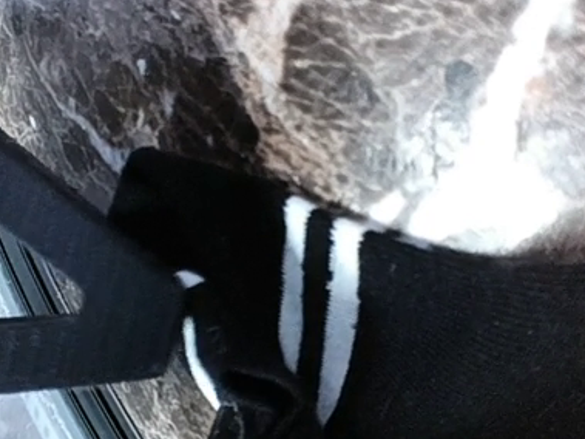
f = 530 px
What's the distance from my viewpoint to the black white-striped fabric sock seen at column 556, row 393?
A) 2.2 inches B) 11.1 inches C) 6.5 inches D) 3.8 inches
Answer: A
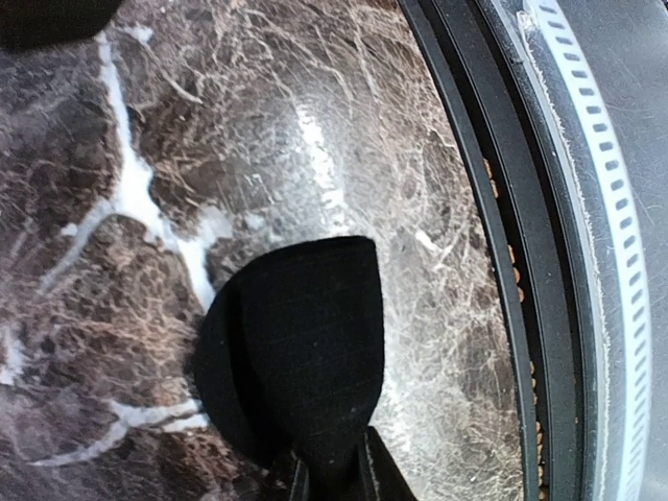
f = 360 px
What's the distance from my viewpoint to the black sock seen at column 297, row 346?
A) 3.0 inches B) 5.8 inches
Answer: A
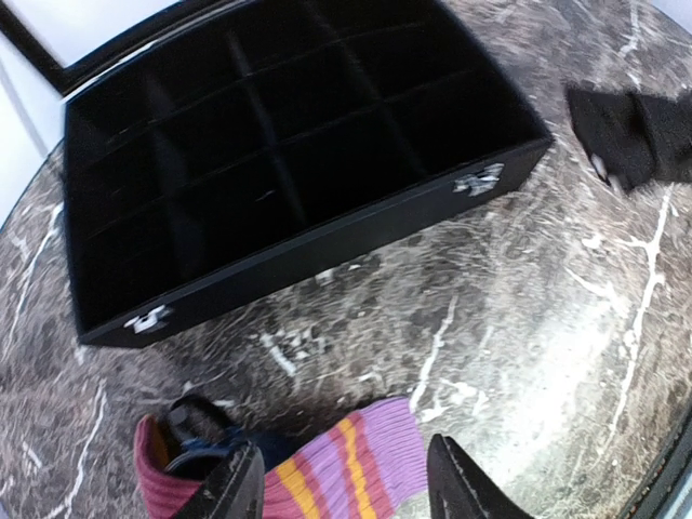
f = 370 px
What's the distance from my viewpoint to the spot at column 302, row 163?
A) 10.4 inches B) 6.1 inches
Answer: A
